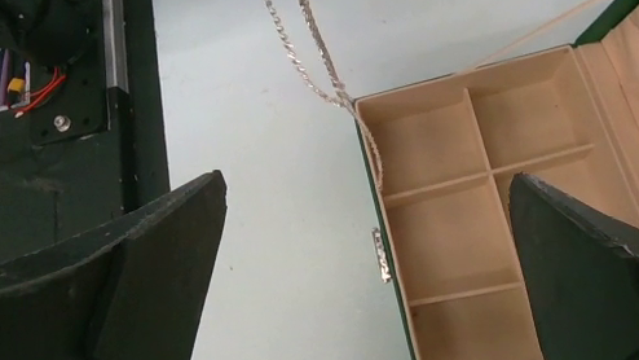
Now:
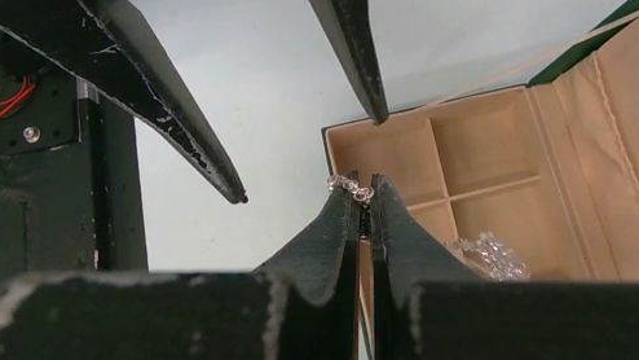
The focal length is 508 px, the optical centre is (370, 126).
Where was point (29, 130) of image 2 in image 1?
[59, 119]
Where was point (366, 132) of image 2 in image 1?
[399, 105]
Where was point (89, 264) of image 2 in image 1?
hidden
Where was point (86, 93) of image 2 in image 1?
[115, 81]
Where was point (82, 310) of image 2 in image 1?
on the gripper
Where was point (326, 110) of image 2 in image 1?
[357, 88]
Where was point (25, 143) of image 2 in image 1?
[56, 132]
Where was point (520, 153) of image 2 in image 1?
[568, 123]
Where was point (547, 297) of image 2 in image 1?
on the gripper
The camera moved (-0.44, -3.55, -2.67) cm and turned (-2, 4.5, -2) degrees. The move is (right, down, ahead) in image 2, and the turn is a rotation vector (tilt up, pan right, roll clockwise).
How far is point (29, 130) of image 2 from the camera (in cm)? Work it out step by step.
In image 1: (59, 119)
Lens distortion: small
Without the rotation = (59, 119) rotated by (2, -4.5, 2) degrees = (2, 88)
Disparity in y = 88 - 130 = -42 px
Pixels from centre = 88 - 126 = -38 px
Depth = (focal length · move down - pixels from centre · move ahead) / disparity = (508 · (-3.55) - (-38) · (-2.67)) / (-42) = (-1803.4 - 101.46) / (-42) = -1904.86 / (-42) = 45.4 cm
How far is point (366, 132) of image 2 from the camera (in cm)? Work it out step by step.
In image 1: (399, 105)
Lens distortion: small
Without the rotation = (399, 105) rotated by (2, -4.5, 2) degrees = (360, 88)
Disparity in y = 88 - 132 = -44 px
Pixels from centre = 88 - 126 = -38 px
Depth = (focal length · move down - pixels from centre · move ahead) / disparity = (508 · (-3.55) - (-38) · (-2.67)) / (-44) = (-1803.4 - 101.46) / (-44) = -1904.86 / (-44) = 43.3 cm
